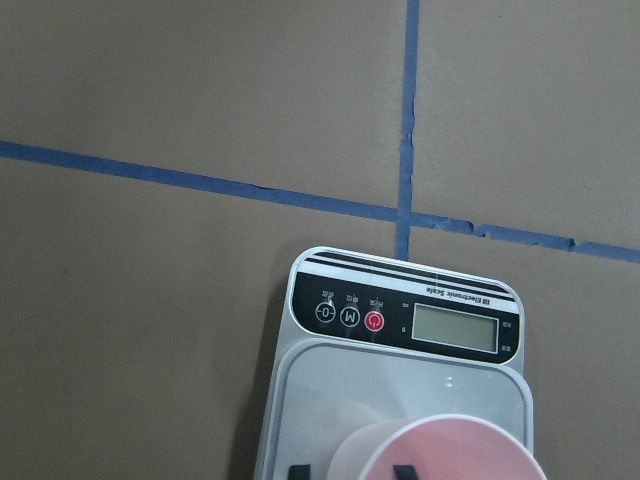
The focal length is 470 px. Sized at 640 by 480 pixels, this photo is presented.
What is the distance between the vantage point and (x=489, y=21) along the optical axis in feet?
1.221

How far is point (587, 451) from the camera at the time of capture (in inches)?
11.67

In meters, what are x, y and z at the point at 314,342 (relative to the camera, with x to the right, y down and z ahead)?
(-0.003, 0.054, 0.250)

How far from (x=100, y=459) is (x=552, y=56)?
424 millimetres

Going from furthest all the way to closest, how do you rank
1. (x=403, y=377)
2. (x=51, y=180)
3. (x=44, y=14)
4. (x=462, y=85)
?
1. (x=462, y=85)
2. (x=44, y=14)
3. (x=51, y=180)
4. (x=403, y=377)

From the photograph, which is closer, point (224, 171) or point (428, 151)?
point (224, 171)

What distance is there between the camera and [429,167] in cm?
32.7

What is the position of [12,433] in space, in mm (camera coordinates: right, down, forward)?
(-161, 100, 241)

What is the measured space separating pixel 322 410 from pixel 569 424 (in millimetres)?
173

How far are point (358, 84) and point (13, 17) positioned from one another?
23.1cm

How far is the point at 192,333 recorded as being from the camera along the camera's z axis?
0.885 feet

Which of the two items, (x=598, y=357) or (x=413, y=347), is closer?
(x=413, y=347)

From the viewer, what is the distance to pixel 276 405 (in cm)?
23.2

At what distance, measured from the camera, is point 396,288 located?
0.277m

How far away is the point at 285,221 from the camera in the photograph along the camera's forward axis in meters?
0.298

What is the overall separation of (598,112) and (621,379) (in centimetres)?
20.5

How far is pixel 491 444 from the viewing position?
0.684 ft

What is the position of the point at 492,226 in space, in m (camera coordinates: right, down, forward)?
(0.120, -0.011, 0.325)

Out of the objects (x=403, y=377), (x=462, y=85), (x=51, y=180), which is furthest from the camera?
(x=462, y=85)

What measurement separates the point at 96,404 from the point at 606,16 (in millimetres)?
487

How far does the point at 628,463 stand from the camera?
300 mm

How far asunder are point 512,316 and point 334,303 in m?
0.112

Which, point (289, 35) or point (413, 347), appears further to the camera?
point (289, 35)
